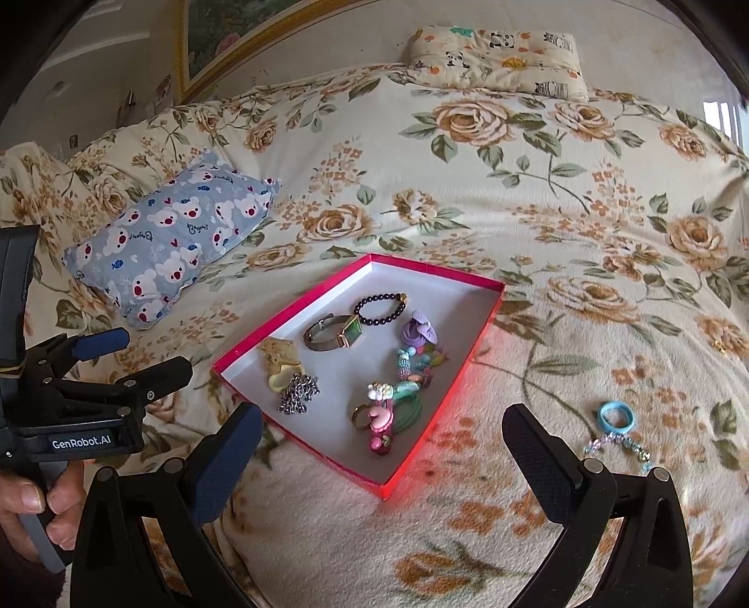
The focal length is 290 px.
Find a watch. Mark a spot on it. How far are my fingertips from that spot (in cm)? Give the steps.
Where the fingertips would meet: pixel (382, 400), depth ≈ 12.9 cm
Watch: pixel (349, 323), depth ≈ 30.5 cm
Forward = object depth - fingertip depth = 30.5 - 12.9 = 17.6 cm
Right of the fingertips ≈ -3.3 cm
Down from the fingertips ≈ -3.3 cm
Straight-line distance = sqrt(forward^2 + right^2 + down^2) = sqrt(17.6^2 + (-3.3)^2 + (-3.3)^2) = 18.2 cm
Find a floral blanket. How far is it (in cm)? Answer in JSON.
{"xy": [607, 210], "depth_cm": 42.2}
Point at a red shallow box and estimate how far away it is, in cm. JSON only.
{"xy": [461, 302], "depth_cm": 35.8}
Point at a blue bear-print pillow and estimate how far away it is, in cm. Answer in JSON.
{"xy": [157, 248], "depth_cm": 46.9}
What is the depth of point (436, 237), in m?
0.555
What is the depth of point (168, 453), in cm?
22.1
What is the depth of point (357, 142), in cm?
58.4
